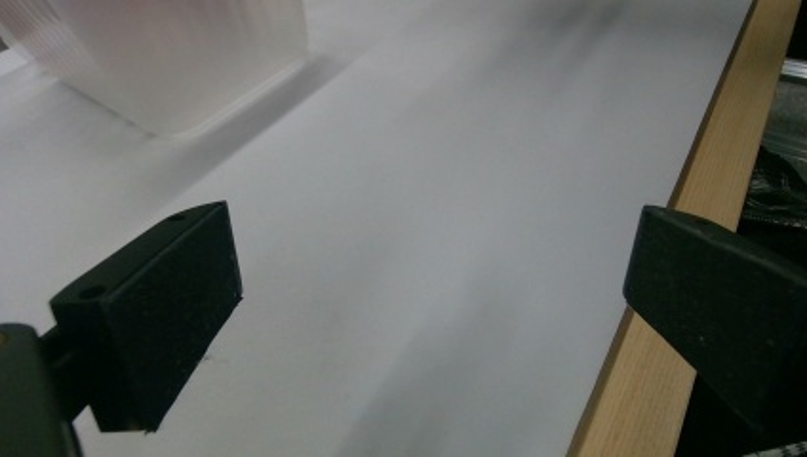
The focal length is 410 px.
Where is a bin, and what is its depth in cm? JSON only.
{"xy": [179, 58], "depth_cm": 22.4}
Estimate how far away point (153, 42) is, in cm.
20.9
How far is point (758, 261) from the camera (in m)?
0.065
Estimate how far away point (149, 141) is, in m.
0.256
